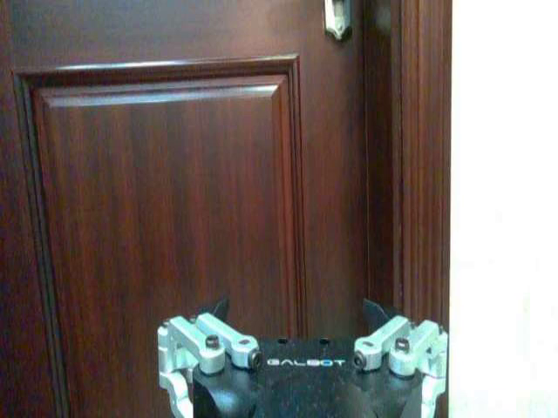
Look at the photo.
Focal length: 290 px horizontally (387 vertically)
Measured from the camera, the spot at x=112, y=364 is 0.490 metres away.
Looking through the camera, the spot at x=165, y=123 is about 0.463 metres away.
The camera is separated from the spot at x=352, y=223 by 0.501 metres.
The picture puts the spot at x=258, y=145 at a depth of 0.480 metres.
The spot at x=241, y=30 sits 0.461 metres from the camera.
The spot at x=133, y=73 sits 0.450 metres from the camera.
In camera coordinates, the spot at x=241, y=32 has a depth of 0.461 metres.
